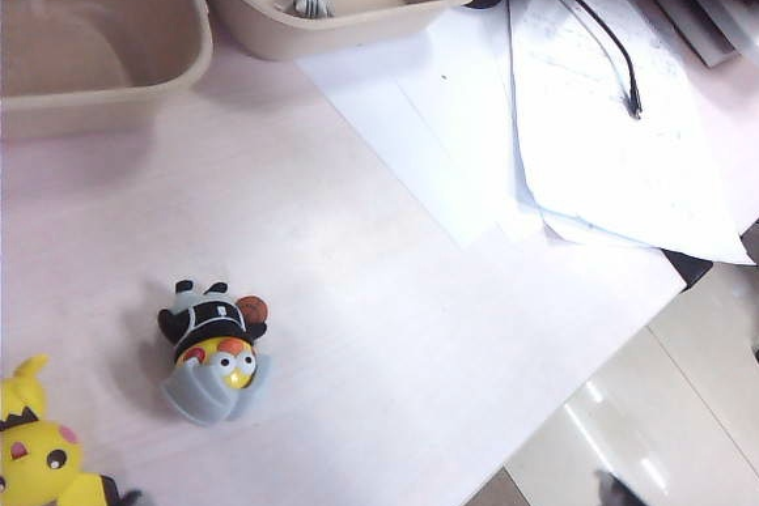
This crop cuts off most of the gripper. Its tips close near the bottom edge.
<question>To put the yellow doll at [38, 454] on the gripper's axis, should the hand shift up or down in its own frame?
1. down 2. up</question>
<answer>1</answer>
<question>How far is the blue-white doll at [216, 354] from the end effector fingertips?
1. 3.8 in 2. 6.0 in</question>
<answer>2</answer>
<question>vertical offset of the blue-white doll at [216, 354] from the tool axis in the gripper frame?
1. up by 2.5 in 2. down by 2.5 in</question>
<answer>2</answer>
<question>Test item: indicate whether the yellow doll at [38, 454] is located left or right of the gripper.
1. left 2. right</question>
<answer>1</answer>
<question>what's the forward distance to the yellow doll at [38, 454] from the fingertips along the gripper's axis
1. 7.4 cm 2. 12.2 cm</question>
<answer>1</answer>
